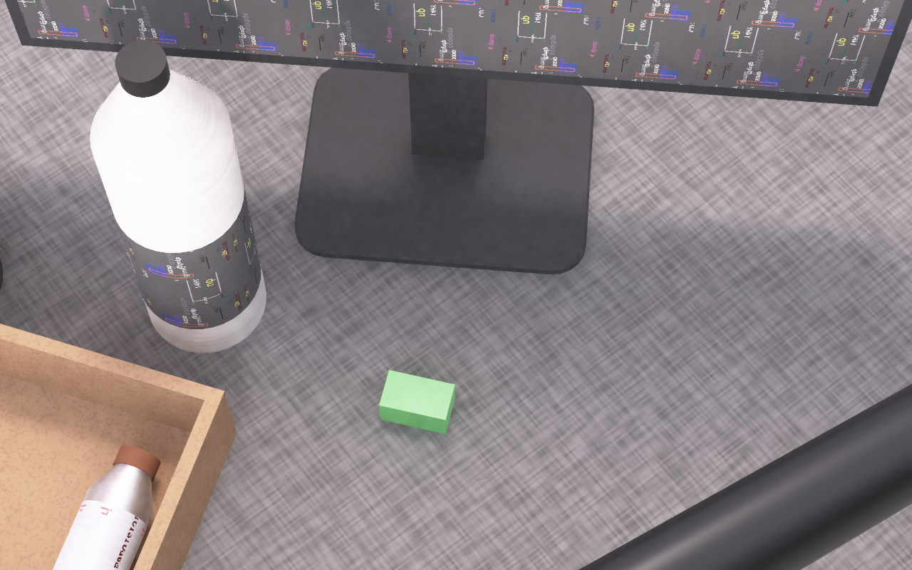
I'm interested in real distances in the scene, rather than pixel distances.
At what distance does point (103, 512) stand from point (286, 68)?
406mm

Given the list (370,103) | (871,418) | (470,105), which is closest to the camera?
(871,418)

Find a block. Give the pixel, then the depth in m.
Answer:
[417, 402], 1.251 m

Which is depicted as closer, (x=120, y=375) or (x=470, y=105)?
(x=120, y=375)

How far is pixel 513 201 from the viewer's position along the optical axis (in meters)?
1.343

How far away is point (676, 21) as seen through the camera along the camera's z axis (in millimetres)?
1164

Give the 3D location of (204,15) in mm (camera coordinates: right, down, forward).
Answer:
(-171, -183, 1205)

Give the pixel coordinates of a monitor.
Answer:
(526, 135)

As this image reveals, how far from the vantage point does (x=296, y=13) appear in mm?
1193

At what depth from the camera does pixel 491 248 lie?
1325mm

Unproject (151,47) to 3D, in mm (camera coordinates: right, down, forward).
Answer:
(-179, -140, 1044)

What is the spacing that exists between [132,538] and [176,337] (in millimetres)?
160

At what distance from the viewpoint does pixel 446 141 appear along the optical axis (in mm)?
1341

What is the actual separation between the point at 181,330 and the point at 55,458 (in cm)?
12.6

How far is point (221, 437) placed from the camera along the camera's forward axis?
122.7 cm

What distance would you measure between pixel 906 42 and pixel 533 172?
0.327 meters

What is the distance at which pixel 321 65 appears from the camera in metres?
1.247

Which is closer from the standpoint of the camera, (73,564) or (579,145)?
(73,564)

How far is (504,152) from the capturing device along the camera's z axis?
1.363 meters
